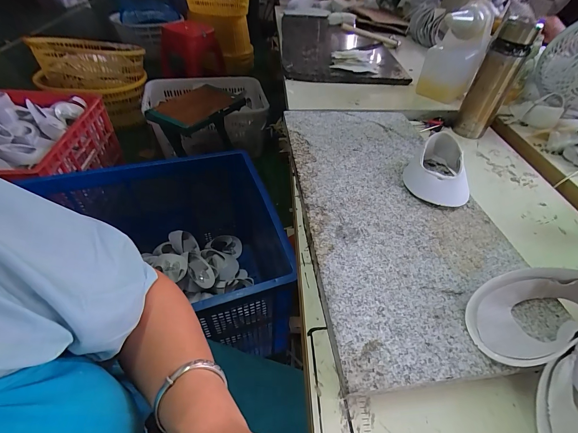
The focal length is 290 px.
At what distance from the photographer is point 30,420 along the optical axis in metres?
0.160

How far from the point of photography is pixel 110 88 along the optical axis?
1694mm

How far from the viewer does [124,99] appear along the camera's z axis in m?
1.733

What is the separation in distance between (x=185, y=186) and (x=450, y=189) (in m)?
0.903

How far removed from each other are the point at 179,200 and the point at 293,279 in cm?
64.5

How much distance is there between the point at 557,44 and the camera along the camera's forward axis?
720 mm

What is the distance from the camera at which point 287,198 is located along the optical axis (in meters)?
1.799

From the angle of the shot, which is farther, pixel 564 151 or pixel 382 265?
pixel 564 151

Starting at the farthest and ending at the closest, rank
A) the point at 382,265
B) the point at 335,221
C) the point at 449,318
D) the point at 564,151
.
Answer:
the point at 564,151
the point at 335,221
the point at 382,265
the point at 449,318

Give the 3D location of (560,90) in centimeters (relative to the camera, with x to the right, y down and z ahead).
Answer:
(69.4, -32.1, 71.8)

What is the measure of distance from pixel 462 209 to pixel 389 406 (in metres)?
0.332

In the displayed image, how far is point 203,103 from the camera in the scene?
118.7 cm

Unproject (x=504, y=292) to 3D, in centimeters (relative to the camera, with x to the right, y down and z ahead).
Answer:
(26.1, 9.2, 33.3)

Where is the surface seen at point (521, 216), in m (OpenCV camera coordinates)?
(0.414, 0.002, 0.494)

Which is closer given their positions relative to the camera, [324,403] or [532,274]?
[324,403]

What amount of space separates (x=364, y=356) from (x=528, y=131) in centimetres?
73.7

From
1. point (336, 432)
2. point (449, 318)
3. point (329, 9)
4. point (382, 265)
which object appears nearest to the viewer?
point (336, 432)

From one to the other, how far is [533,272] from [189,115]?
3.974 ft

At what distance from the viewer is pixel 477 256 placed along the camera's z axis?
1.301 feet

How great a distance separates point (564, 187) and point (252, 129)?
1.388m

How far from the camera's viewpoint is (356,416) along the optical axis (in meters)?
0.277

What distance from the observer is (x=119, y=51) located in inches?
64.47

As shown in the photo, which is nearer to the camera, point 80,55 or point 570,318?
point 570,318
